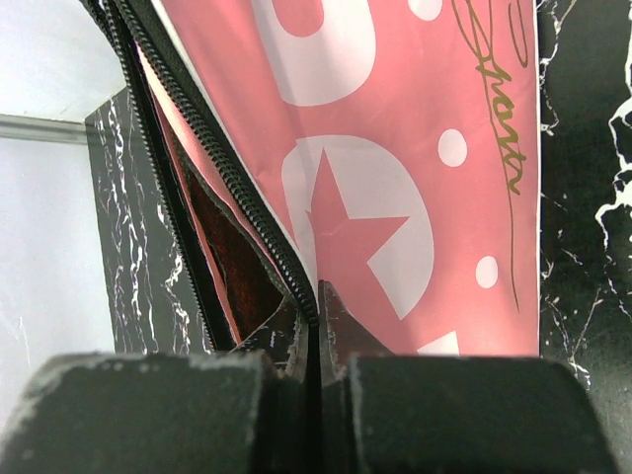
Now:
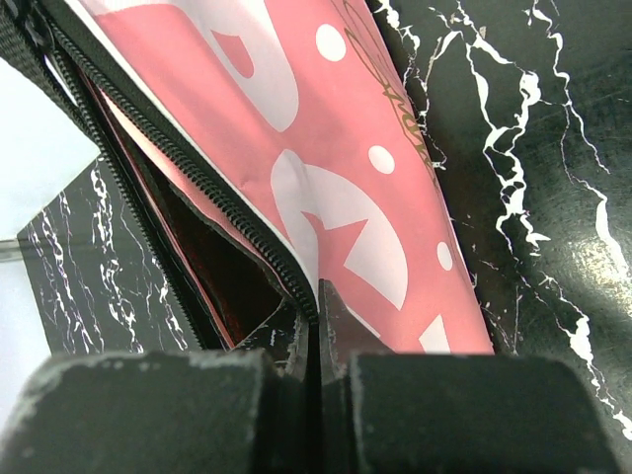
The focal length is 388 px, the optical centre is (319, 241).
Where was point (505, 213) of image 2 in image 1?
[612, 202]
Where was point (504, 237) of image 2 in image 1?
[601, 229]
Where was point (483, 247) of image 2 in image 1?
[571, 235]
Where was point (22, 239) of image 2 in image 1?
[88, 124]
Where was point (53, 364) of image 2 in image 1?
on the gripper
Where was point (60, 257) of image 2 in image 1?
[120, 149]
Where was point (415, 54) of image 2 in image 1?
out of view
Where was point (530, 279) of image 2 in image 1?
[619, 285]
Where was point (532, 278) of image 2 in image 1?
[622, 284]
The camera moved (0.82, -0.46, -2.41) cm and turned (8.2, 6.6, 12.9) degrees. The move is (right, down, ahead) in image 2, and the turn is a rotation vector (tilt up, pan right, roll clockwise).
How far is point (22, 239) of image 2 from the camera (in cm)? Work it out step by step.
In image 1: (88, 124)
Lens distortion: small
Corrected for the turn = (88, 124) rotated by (-8.2, -6.6, -12.9) degrees = (14, 237)
Disparity in x = 14 - 22 = -8 px, too small to triangulate
Depth ~ 63.7 cm
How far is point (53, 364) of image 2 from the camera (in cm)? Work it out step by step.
In image 1: it moves with the camera, so can't triangulate
Depth ~ 3.5 cm
